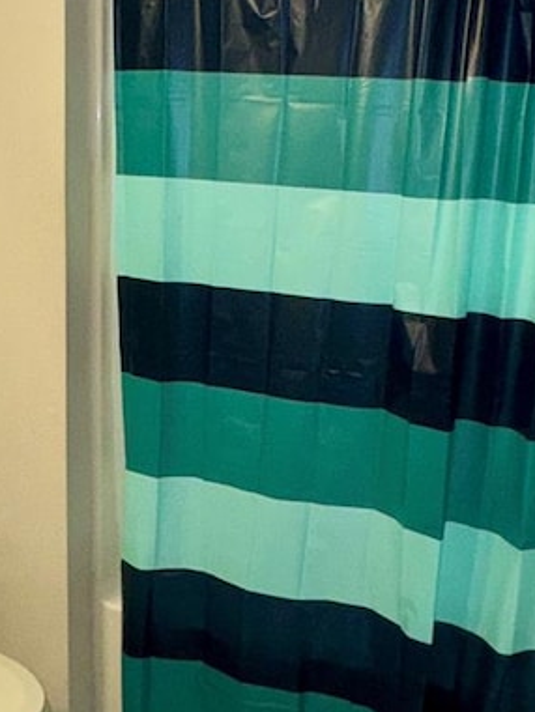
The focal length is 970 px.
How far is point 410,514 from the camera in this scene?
1758 mm

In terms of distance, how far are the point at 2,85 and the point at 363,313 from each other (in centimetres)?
83

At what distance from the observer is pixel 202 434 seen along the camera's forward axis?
195 cm

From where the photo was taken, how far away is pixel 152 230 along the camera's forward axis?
189cm

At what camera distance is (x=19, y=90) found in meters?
1.90

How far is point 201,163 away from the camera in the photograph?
1.84 meters

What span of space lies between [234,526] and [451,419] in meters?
0.53

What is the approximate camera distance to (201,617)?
2056mm

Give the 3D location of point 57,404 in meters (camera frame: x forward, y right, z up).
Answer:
(2.01, -0.43, -0.10)

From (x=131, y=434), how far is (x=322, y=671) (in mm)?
615

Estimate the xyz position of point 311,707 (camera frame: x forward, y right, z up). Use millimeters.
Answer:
(1985, 91, -719)

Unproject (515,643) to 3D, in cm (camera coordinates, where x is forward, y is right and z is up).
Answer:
(174, 45, -52)

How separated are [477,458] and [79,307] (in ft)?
2.82

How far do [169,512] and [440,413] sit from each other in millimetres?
642

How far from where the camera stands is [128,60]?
1.86m

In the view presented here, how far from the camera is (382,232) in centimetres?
172

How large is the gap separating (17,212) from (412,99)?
0.82 m

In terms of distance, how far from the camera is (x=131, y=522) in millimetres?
2044
